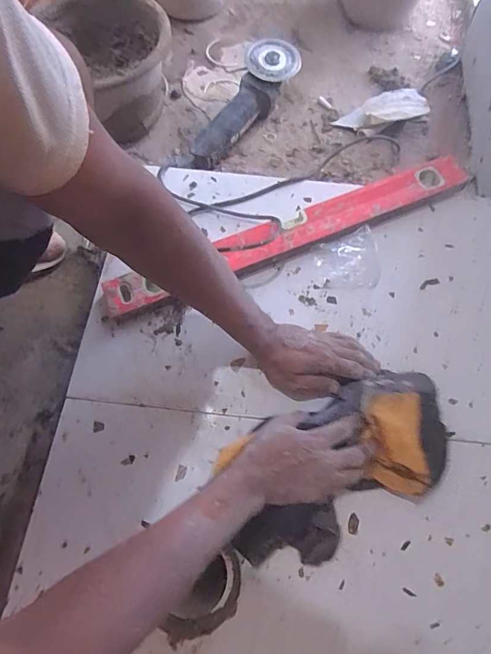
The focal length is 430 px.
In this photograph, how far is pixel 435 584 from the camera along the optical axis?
47.7 centimetres

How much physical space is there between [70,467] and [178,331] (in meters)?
0.215

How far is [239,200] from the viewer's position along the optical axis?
2.240 feet

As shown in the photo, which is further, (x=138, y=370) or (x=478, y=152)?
(x=478, y=152)

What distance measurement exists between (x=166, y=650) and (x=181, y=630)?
0.072ft

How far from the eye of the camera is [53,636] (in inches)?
11.20

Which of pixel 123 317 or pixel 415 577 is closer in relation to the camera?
pixel 415 577

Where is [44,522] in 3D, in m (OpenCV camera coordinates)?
(-0.236, 0.230, 0.516)

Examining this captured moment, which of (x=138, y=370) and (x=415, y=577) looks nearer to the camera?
(x=415, y=577)

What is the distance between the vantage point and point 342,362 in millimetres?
527

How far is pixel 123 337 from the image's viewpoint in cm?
60.4

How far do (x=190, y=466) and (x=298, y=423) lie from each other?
14.8 cm

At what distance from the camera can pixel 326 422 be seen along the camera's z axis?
1.600ft

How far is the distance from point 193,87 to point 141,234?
2.210 feet

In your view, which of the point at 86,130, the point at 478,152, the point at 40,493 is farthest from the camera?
the point at 478,152

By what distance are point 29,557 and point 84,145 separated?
1.517ft

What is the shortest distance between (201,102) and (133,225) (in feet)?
2.075

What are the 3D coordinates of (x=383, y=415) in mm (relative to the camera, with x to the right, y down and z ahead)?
(156, 99, 472)

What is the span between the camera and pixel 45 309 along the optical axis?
65.3 cm

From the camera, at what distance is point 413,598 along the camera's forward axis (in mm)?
473

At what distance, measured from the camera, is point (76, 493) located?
527 millimetres

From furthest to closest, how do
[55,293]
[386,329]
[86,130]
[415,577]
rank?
[55,293]
[386,329]
[415,577]
[86,130]

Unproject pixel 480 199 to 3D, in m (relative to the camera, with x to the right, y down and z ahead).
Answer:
(0.383, -0.208, 0.672)
